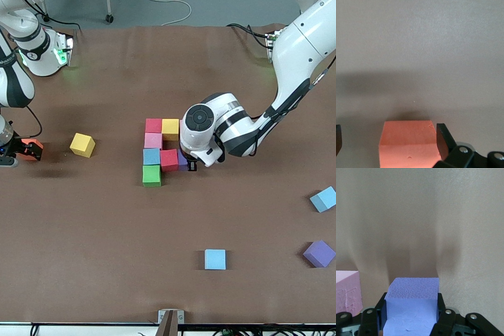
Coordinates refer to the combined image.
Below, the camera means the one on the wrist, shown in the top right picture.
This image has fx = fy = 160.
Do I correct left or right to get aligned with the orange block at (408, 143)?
Right.
